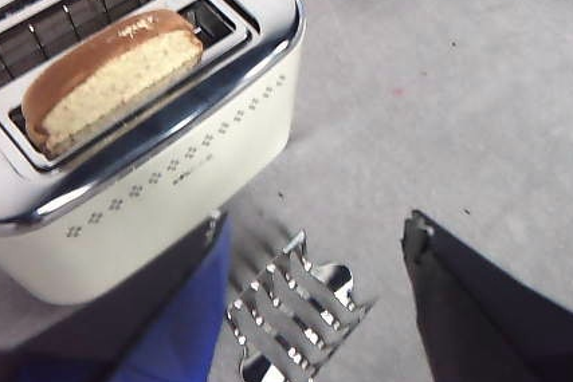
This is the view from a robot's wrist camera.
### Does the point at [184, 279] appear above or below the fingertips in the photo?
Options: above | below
below

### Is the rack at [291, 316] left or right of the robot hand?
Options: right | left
left

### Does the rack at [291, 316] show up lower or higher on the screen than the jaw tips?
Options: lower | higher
lower

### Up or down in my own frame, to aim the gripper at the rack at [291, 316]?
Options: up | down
down

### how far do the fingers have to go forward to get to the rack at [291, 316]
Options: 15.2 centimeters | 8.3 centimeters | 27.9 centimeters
27.9 centimeters

